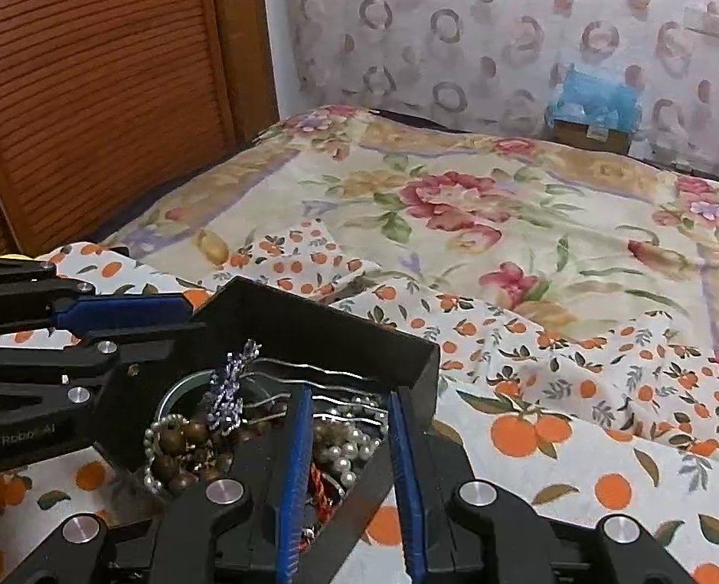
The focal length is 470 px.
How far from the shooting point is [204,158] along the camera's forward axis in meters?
1.242

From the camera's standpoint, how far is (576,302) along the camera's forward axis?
71.9cm

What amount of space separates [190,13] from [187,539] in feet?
4.269

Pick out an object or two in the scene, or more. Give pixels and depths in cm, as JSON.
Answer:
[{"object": "orange-print bed", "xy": [620, 459], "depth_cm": 21.2}, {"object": "black jewelry box", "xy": [353, 341], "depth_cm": 24.0}]

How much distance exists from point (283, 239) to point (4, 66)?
679mm

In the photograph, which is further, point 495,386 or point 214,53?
point 214,53

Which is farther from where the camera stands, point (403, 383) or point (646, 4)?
point (646, 4)

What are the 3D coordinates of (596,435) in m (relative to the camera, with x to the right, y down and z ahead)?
(0.129, 0.078, 0.226)

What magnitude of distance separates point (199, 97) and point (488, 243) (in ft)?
2.826

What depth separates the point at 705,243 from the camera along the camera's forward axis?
83.6cm

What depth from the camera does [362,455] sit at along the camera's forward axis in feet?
0.715

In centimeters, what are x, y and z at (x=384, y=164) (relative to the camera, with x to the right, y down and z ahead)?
(6.4, -32.8, 119.1)

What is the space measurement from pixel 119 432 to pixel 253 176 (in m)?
0.936

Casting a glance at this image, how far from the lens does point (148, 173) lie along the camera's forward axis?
1079mm

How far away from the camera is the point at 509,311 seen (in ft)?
2.344

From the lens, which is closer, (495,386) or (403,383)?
(403,383)

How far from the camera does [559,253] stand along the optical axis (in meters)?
0.833

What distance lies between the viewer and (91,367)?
130 millimetres
